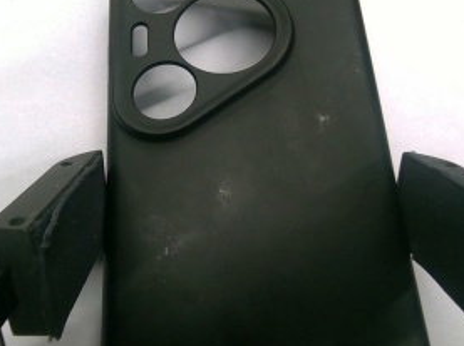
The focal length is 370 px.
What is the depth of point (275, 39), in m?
0.10
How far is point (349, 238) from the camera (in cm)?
8.6
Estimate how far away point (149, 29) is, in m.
0.10
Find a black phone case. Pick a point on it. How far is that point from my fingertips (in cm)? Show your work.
Where the fingertips would meet: pixel (245, 173), depth ≈ 11.2 cm
Black phone case: pixel (260, 279), depth ≈ 8.4 cm
Ahead = object depth - fingertip depth = 8.4 - 11.2 = -2.8 cm
Right of the fingertips ≈ 0.1 cm
Down from the fingertips ≈ 2.4 cm
Straight-line distance = √(ahead² + right² + down²) = √((-2.8)² + 0.1² + 2.4²) = 3.7 cm
